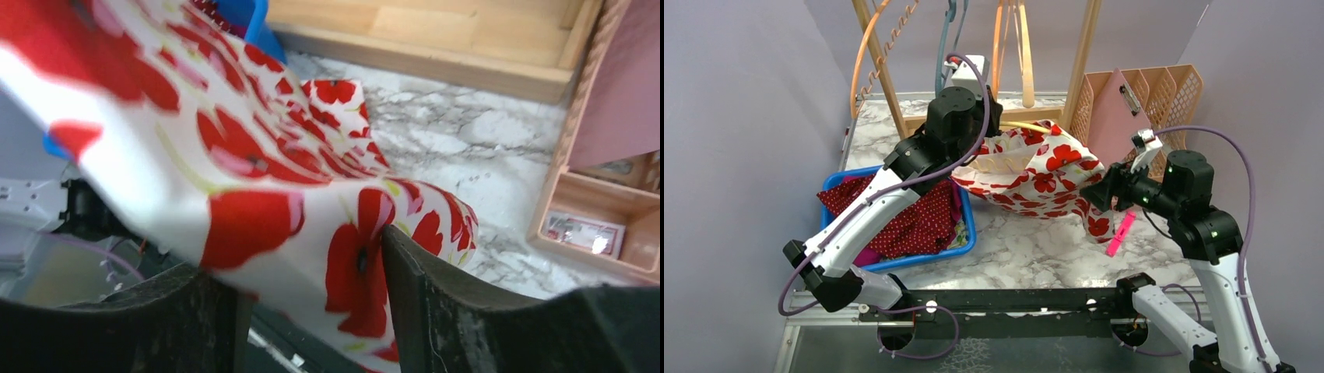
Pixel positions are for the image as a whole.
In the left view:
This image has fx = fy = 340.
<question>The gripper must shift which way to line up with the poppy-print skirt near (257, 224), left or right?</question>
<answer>I'm going with left.</answer>
